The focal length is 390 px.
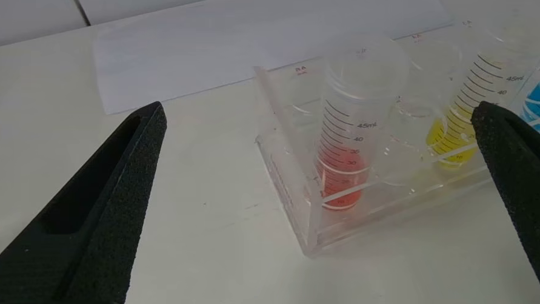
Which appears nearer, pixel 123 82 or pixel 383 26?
pixel 123 82

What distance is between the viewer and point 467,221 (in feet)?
0.771

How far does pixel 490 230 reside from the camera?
0.231 meters

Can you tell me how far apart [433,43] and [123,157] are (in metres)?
0.300

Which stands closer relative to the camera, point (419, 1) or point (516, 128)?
point (516, 128)

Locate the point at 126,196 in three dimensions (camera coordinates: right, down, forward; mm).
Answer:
(-33, 10, 94)

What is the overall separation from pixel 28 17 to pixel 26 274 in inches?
13.11

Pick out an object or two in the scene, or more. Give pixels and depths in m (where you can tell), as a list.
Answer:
- clear rack [293, 178]
- red-pigment tube [350, 123]: 0.147 m

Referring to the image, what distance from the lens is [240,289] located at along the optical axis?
219mm

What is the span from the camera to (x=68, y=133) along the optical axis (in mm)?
280

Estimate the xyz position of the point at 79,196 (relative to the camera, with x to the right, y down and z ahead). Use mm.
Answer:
(-40, 9, 85)

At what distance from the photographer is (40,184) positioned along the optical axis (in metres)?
0.259

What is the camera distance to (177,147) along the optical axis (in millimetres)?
271

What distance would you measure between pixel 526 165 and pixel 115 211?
95 mm

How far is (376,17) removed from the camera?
338 millimetres

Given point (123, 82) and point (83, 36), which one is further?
point (83, 36)

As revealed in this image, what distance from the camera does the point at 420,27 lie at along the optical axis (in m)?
0.332

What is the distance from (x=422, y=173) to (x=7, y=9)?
343 mm
